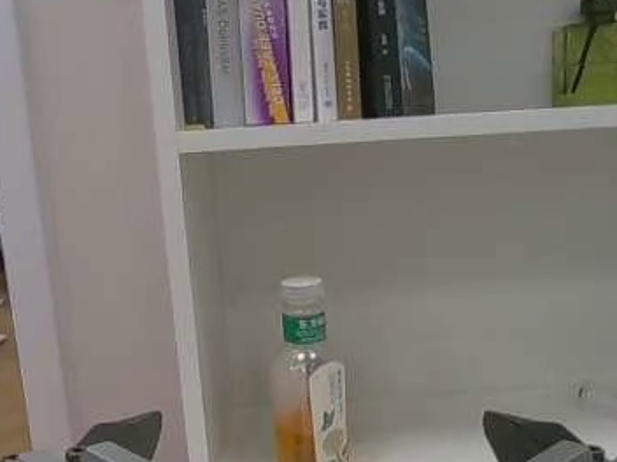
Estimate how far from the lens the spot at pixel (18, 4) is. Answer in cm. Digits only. 78.4
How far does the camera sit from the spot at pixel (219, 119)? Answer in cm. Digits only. 64.5
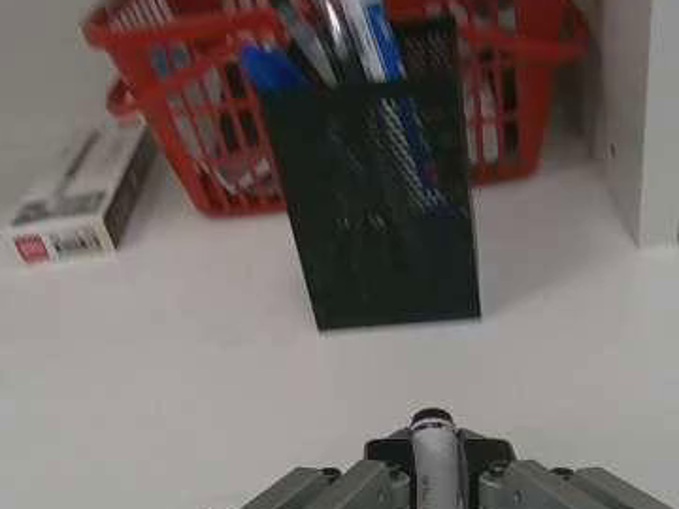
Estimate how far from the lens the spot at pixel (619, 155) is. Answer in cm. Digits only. 34.2
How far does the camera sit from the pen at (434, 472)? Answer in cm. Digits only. 18.5
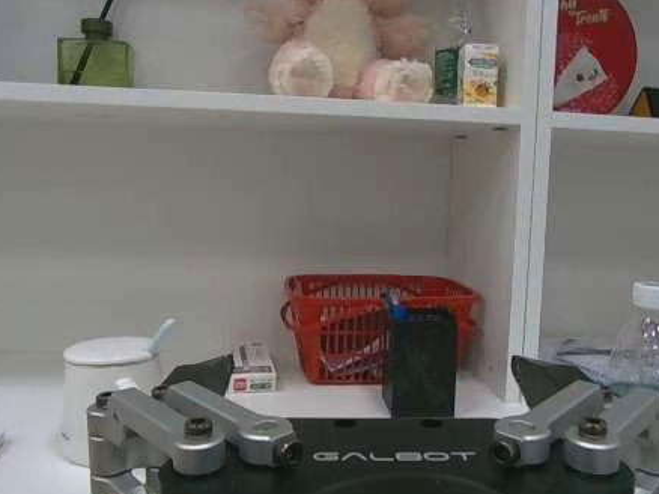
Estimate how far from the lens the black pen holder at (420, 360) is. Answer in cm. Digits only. 63.5
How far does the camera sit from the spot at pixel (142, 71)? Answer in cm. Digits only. 82.4
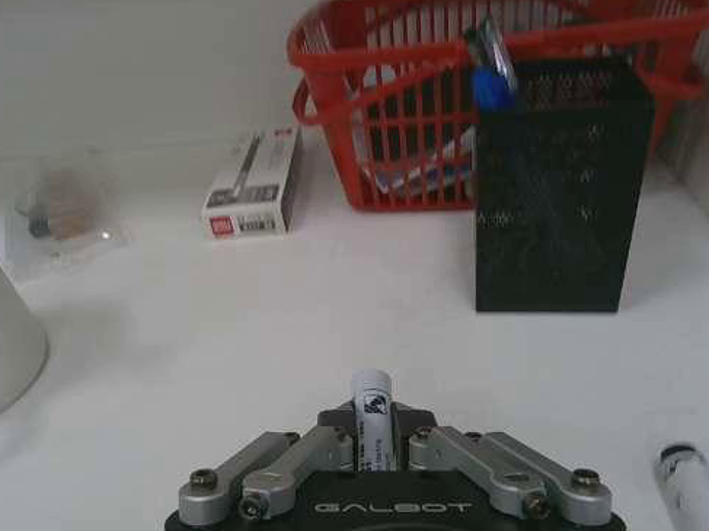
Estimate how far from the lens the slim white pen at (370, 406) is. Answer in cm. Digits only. 19.8
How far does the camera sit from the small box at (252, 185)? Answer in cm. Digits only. 40.8
